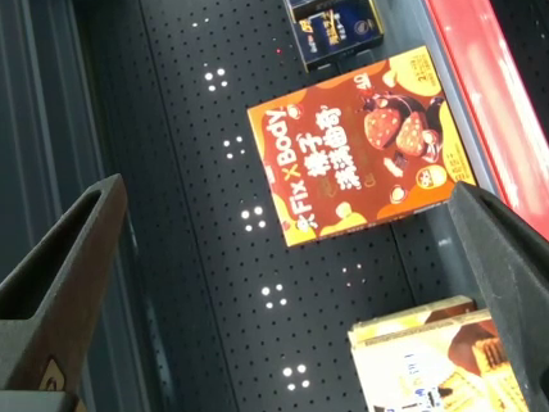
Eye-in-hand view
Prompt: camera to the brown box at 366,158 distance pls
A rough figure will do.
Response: 374 millimetres.

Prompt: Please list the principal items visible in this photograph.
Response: Printed packages, a perforated dark shelf, a red strip, and two gripper fingers.

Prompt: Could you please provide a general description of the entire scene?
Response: The photograph looks down on a dark, perforated shelf holding several printed packages, including an orange-brown box with pictures of red, heart-shaped pieces. A dark blue package lies near the top, and cream and yellow packages lie at the lower right. Dark gripper fingers enter from the left and right sides, and a glossy red strip runs along the upper right.

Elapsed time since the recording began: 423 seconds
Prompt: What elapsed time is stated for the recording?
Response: 423 seconds

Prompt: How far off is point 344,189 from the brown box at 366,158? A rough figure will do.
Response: 33 millimetres.

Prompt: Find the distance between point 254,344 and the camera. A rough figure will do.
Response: 596 millimetres.

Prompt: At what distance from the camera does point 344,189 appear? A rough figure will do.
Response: 374 millimetres.

